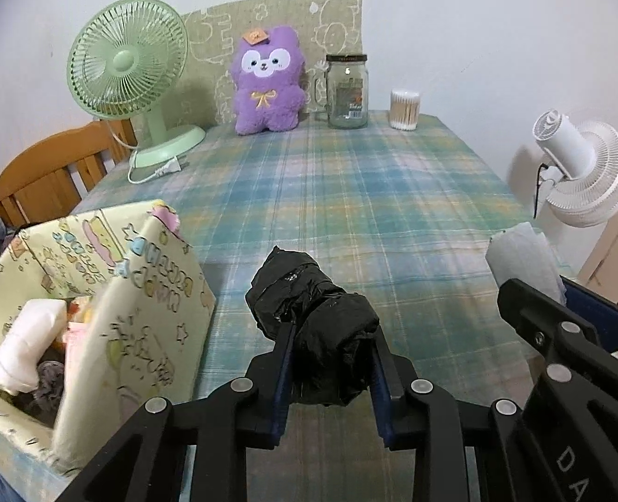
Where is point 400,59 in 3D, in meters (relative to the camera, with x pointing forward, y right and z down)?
(0.480, 0.184, -0.405)

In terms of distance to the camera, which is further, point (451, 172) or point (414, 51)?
point (414, 51)

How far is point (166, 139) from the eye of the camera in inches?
19.64

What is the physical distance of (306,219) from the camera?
0.289m

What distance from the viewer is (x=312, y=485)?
117 mm

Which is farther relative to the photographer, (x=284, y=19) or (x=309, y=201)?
(x=284, y=19)

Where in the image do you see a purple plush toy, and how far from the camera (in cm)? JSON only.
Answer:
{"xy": [267, 82], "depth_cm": 44.1}

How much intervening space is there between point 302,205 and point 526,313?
0.252m

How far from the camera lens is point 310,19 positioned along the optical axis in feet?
1.416

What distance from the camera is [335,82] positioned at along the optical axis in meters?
0.429

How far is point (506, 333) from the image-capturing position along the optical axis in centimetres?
17.0

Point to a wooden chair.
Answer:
(46, 170)

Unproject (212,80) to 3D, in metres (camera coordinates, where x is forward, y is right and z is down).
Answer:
(0.517, -0.215, -0.369)

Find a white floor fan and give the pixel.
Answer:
(581, 175)

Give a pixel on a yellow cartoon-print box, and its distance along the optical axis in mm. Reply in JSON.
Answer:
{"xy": [130, 305], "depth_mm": 110}

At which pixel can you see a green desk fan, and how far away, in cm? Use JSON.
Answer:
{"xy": [128, 68], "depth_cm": 30.7}

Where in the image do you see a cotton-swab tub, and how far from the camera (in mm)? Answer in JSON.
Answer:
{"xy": [405, 109], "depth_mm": 450}

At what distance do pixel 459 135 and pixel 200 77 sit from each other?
0.612 metres

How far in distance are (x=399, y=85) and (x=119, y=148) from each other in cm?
67.5

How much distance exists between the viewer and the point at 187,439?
0.205ft

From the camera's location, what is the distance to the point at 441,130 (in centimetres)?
47.3

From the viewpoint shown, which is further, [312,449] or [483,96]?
[483,96]

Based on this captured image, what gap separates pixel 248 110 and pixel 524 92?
2.138 ft
